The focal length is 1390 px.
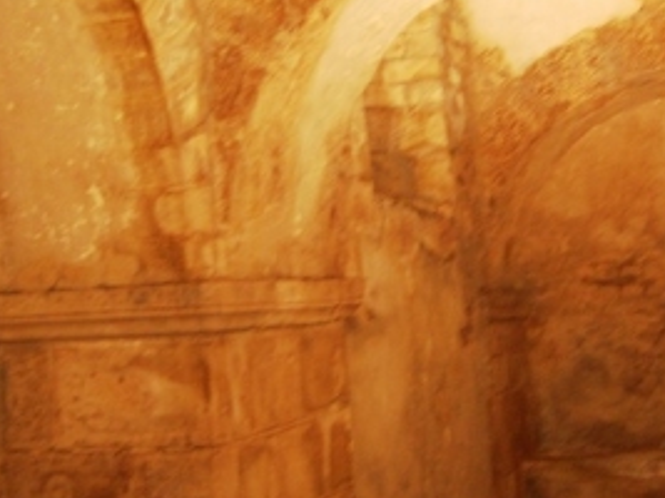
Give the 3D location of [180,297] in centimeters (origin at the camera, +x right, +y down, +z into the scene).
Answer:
(-40, 12, 363)

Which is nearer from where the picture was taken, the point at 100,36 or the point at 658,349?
the point at 100,36

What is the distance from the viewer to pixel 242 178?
3.80 metres

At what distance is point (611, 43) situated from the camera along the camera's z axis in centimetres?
667

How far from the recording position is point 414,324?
5.56 metres

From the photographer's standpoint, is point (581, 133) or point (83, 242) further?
point (581, 133)

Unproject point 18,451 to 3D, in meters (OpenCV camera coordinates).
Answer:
(-0.84, 0.54, 3.72)

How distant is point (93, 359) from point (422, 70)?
2642 millimetres

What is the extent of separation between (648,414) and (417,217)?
7.56 feet

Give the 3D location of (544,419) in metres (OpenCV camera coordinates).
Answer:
(1.12, 0.90, 7.50)

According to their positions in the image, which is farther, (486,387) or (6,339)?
(486,387)

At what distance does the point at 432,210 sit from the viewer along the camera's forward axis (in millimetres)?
5929

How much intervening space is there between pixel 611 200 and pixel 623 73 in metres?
0.84

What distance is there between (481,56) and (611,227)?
1260 mm

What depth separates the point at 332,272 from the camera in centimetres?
450

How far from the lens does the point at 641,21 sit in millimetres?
6623

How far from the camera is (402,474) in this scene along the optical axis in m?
5.25

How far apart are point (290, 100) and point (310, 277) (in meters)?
0.60

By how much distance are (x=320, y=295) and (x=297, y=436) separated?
0.44 meters

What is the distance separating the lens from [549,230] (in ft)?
24.3

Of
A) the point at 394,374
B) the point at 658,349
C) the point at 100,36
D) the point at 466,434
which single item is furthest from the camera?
the point at 658,349

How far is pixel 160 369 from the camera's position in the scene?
12.1 ft

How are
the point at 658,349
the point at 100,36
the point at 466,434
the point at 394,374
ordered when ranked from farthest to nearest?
1. the point at 658,349
2. the point at 466,434
3. the point at 394,374
4. the point at 100,36
